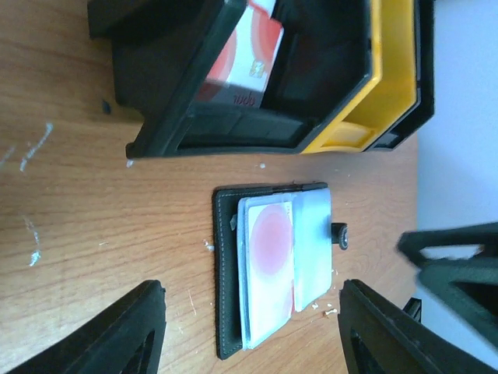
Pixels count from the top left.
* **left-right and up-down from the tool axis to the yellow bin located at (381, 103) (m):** 0.114 to the right and 0.028 up
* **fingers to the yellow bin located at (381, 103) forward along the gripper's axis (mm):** 200
